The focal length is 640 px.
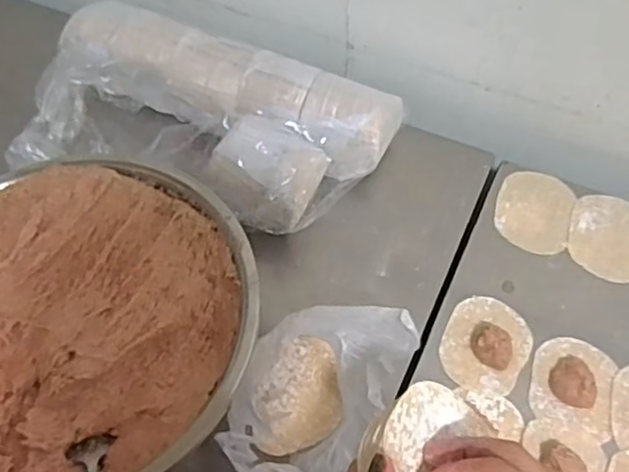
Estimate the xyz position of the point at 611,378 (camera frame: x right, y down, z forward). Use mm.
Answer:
(256, 123, 553)

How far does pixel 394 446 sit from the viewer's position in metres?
0.35

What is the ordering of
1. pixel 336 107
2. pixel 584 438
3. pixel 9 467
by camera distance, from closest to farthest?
pixel 9 467 → pixel 584 438 → pixel 336 107

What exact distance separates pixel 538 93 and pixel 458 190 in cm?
12.3

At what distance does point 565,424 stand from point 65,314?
40.7 cm

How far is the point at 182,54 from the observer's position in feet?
2.11

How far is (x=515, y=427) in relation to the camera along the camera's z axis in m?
0.53

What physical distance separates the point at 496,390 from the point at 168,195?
0.33m

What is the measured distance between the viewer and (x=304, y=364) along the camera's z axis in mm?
544

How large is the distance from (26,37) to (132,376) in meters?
0.75

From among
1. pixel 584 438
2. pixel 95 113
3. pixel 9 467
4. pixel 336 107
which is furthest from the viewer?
pixel 95 113

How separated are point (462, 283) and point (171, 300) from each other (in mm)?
277

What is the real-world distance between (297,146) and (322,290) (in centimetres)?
13.8

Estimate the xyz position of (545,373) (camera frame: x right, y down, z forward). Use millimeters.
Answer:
(201, 120, 559)

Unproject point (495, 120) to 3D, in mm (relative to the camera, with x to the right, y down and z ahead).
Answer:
(191, -122, 677)

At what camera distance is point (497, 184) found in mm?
658

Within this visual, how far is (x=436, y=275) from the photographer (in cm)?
61.4

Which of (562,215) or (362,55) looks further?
(362,55)

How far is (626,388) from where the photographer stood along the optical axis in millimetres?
549

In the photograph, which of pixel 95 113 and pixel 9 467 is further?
pixel 95 113

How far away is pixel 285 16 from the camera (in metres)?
0.71

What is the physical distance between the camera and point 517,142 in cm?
68.0
